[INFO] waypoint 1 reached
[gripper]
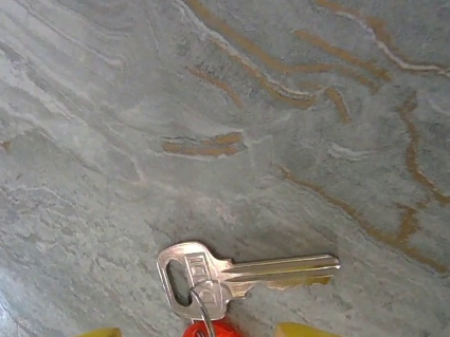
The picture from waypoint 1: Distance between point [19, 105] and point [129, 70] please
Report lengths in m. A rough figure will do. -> 0.05 meters
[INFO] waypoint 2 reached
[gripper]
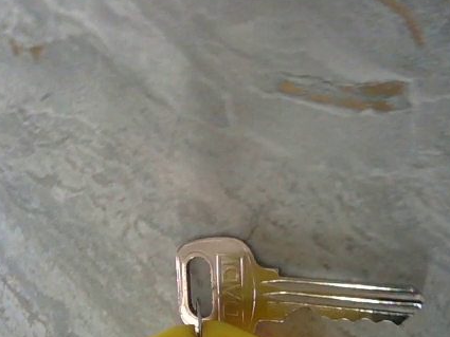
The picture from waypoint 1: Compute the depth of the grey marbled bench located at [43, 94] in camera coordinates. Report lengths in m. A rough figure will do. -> 0.13 meters
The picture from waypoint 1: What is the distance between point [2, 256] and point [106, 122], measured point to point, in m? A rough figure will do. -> 0.08 meters
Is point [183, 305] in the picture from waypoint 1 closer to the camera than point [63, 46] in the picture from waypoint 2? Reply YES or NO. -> NO
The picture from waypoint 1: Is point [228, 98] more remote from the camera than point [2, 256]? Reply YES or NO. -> NO
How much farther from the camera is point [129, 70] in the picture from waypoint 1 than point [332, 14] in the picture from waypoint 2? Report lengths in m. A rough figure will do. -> 0.04 meters
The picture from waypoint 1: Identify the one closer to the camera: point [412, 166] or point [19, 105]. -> point [412, 166]
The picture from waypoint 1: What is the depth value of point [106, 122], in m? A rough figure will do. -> 0.12 meters
